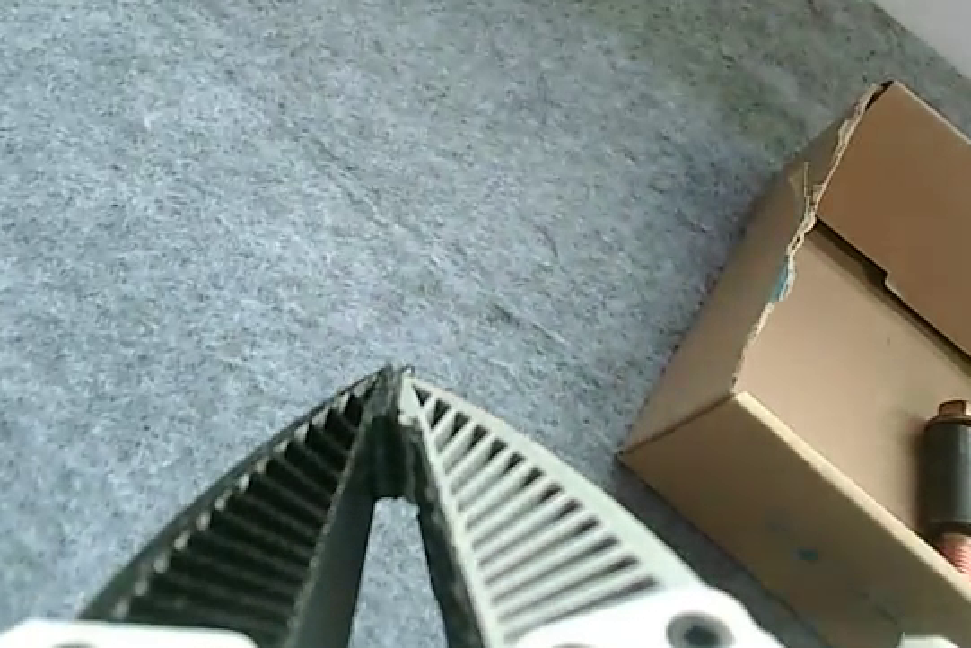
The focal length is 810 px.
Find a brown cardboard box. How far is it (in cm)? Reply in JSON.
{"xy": [862, 307], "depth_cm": 28.6}
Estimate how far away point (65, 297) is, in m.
0.194
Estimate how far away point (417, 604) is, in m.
0.187
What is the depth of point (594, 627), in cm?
7.6
